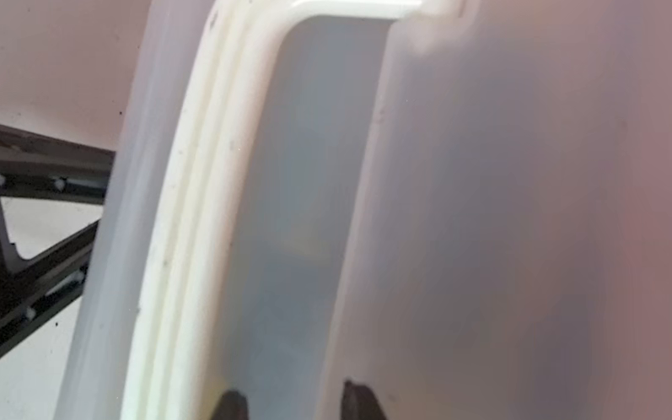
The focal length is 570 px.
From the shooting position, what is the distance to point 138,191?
4.91 inches

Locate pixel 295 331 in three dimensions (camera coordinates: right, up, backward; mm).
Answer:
(-9, -22, -121)

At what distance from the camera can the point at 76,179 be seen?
15.7 cm

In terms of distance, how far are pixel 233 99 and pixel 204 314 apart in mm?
42

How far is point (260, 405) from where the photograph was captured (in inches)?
4.84

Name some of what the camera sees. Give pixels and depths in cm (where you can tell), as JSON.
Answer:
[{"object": "lid", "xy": [648, 117]}, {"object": "white handle", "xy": [235, 83], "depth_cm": 11.6}]

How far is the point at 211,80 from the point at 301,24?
2.2cm

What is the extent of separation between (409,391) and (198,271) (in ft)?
0.153

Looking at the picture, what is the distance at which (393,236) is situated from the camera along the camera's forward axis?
4.38 inches

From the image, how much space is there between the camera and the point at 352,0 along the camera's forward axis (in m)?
0.109

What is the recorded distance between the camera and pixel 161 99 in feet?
0.400

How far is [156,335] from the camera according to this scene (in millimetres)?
124

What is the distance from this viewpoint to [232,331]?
126 mm

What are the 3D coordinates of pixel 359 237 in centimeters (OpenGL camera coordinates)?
(0.4, -0.4, -11.3)
